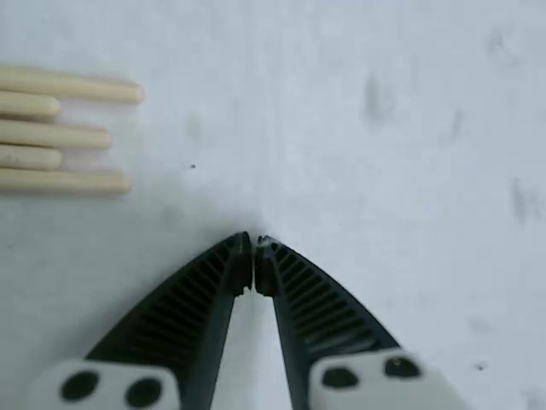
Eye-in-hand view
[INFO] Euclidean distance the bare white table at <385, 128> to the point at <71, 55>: 12 cm.
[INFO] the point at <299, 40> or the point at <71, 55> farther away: The point at <299, 40>.
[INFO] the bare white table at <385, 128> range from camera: 17 cm.
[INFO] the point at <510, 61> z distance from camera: 19 cm.
